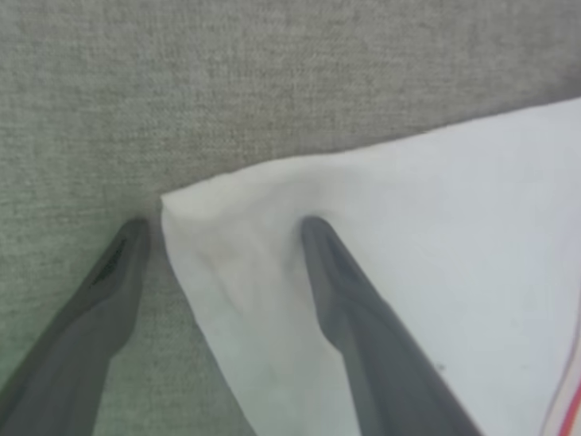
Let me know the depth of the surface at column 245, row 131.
9.2cm
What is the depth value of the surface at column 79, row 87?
7.9cm
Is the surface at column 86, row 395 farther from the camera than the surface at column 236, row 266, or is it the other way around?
the surface at column 236, row 266
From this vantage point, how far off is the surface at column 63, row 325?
6.6cm
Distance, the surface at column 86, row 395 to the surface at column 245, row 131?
6.4cm
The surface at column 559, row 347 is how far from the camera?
13.6cm
